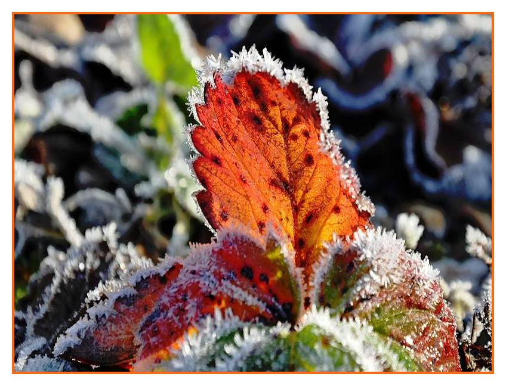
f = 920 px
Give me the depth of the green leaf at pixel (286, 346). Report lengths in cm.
14.5 centimetres

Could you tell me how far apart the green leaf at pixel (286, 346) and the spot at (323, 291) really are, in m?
0.014 metres

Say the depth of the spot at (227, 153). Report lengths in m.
0.161 metres

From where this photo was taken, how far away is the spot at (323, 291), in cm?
15.5 centimetres

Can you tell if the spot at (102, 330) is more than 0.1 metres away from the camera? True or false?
true

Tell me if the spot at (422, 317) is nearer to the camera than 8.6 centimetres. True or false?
false

